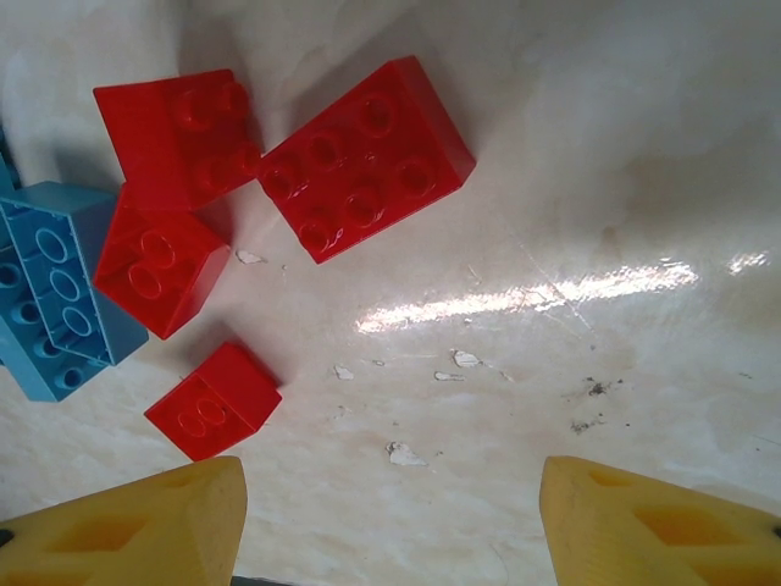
how far is the red bricks from the camera along each axis (x right, y down, z forward)? give three numbers in meters.
-0.006, -0.033, 0.114
